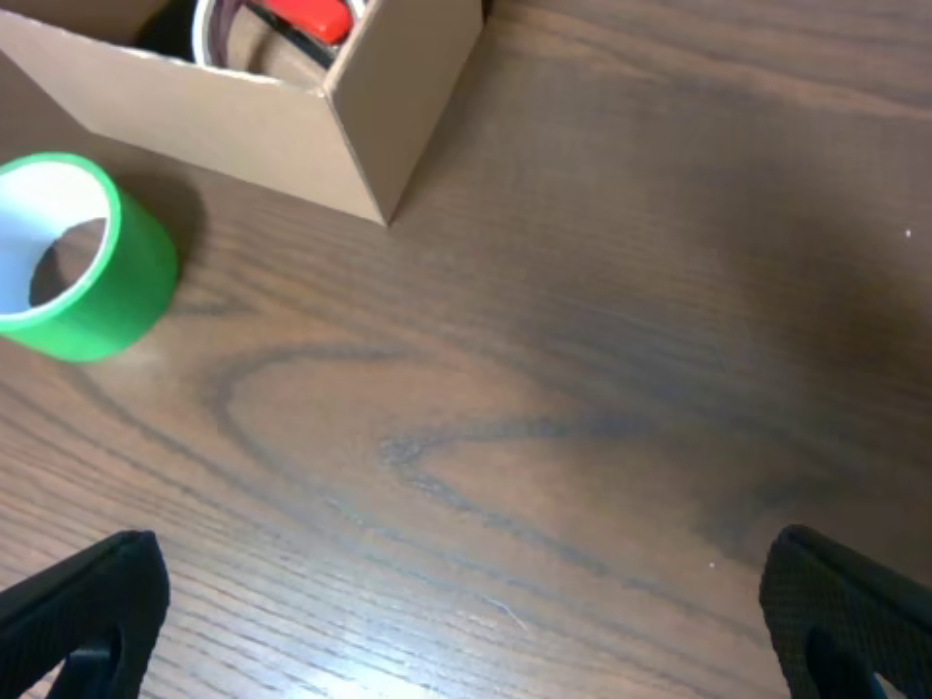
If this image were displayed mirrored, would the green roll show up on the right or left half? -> Right
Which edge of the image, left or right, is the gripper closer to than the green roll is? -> Right
